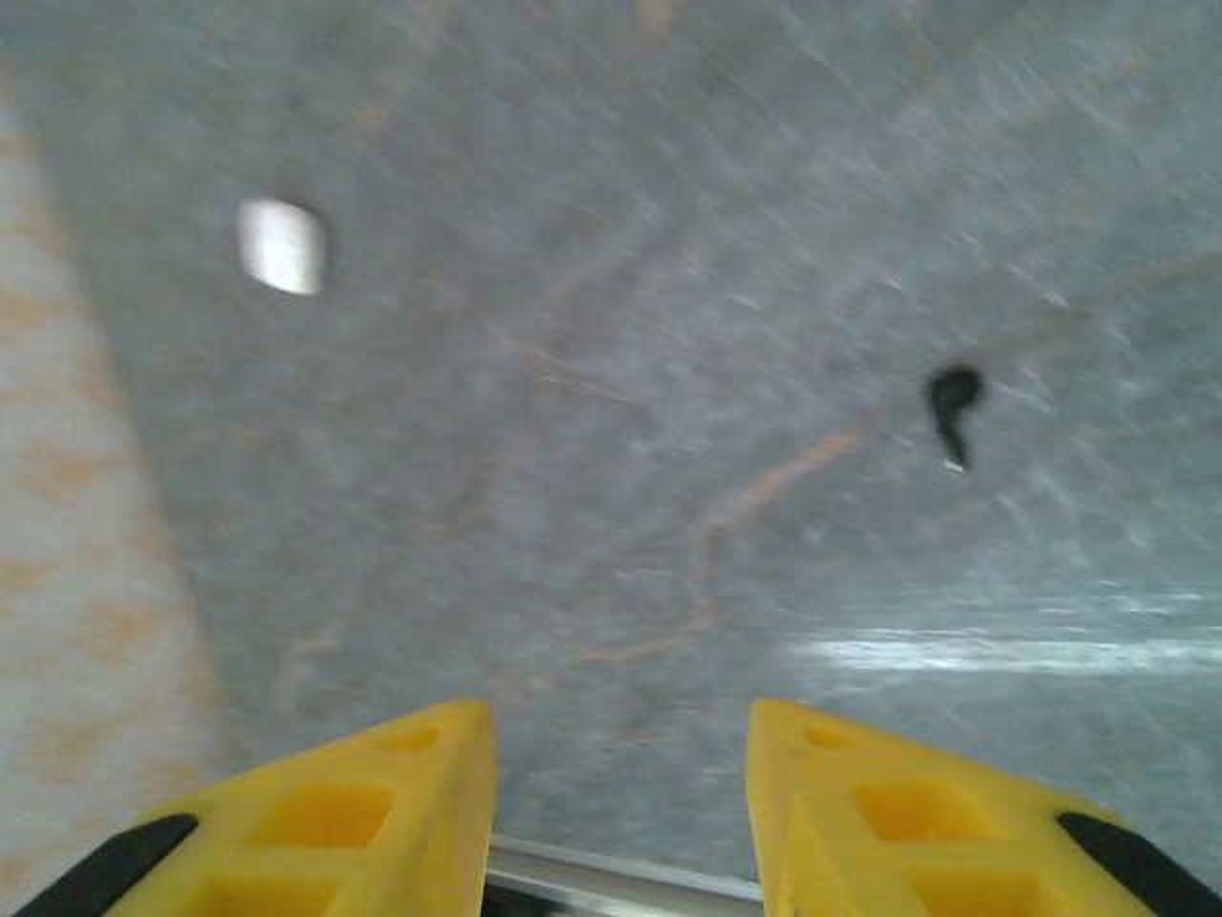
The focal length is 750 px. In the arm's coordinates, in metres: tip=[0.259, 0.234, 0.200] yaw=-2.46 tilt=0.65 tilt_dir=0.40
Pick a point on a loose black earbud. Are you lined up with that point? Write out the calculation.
Loose black earbud: at (949, 405)
Where the gripper would land if it went straight down: (963, 429)
Gap right in the picture ≈ -0.005 m
Gap up in the picture ≈ 0.008 m
Picture right, in the arm's axes = (cos(yaw), sin(yaw)) = (cos(-2.46), sin(-2.46)) = (-0.777, -0.630)
Picture up, in the arm's axes = (-sin(yaw), cos(yaw)) = (0.630, -0.777)
Move = gap right * picture right + gap up * picture up = -0.005 * (-0.777, -0.630) + 0.008 * (0.630, -0.777) = (0.009, -0.003) m
Target = tip + move = (0.259, 0.234) + (0.009, -0.003) = (0.268, 0.231) m
Length of the move = sqrt(0.009^2 + (-0.003)^2) = 0.009 m
Lined up (within 0.02 m)? 0.009 < 0.02, so yes
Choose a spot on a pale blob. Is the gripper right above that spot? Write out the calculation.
Pale blob: at (283, 245)
Where the gripper would land if it went straight down: (963, 429)
Gap right in the picture ≈ -0.335 m
Gap up in the picture ≈ 0.057 m
Picture right, in the arm's axes = (cos(yaw), sin(yaw)) = (cos(-2.46), sin(-2.46)) = (-0.777, -0.630)
Picture up, in the arm's axes = (-sin(yaw), cos(yaw)) = (0.630, -0.777)
Move = gap right * picture right + gap up * picture up = -0.335 * (-0.777, -0.630) + 0.057 * (0.630, -0.777) = (0.296, 0.167) m
Target = tip + move = (0.259, 0.234) + (0.296, 0.167) = (0.555, 0.401) m
Length of the move = sqrt(0.296^2 + 0.167^2) = 0.340 m
Lined up (within 0.02 m)? 0.340 >= 0.02, so no
